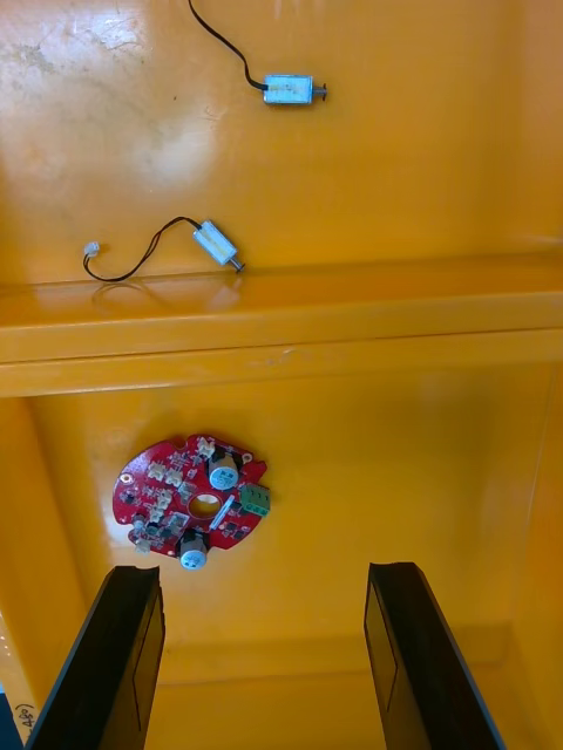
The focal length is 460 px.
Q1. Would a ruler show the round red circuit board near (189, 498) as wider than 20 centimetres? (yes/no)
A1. No.

